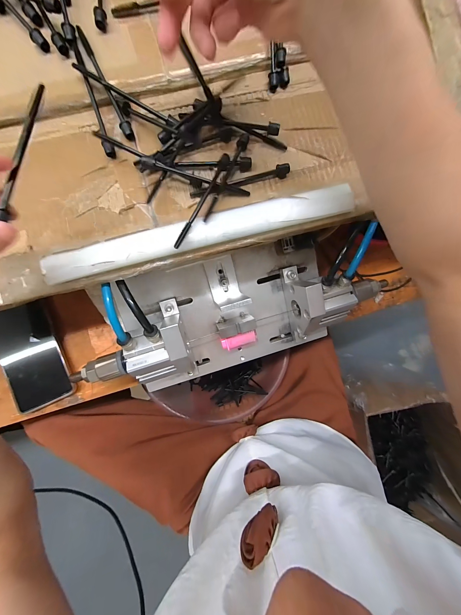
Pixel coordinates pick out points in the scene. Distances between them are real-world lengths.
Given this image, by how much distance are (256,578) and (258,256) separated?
0.33 m

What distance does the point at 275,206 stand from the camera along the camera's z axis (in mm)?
214

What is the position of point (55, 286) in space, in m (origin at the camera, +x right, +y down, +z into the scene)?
(-0.157, -0.019, 0.204)

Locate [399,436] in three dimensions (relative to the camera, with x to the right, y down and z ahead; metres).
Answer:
(0.538, 0.410, 0.724)

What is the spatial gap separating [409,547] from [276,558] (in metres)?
0.11

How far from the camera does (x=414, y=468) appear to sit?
71.3 cm

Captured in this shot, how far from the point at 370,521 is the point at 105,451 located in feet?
1.27

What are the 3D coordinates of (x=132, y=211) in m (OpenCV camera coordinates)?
(-0.094, -0.092, 0.218)

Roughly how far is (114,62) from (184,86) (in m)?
0.07

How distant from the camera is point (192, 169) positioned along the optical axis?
22.5 centimetres

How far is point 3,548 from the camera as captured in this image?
197mm

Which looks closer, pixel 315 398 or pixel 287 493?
pixel 287 493

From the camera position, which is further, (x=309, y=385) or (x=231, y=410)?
(x=231, y=410)

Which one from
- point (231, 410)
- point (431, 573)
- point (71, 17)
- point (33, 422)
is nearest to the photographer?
point (431, 573)

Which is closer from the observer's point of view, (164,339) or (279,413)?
(164,339)

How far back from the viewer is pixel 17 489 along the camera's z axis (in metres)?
0.22

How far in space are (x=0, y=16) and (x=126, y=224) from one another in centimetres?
21.9

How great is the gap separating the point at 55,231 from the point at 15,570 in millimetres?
296

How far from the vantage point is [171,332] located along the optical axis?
236 millimetres

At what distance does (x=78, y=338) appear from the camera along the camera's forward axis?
335 mm

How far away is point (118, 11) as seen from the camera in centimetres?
21.4

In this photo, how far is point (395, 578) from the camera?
159 millimetres

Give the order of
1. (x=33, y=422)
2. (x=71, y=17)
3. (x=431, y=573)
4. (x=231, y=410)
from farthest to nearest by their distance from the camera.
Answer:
(x=231, y=410), (x=33, y=422), (x=71, y=17), (x=431, y=573)
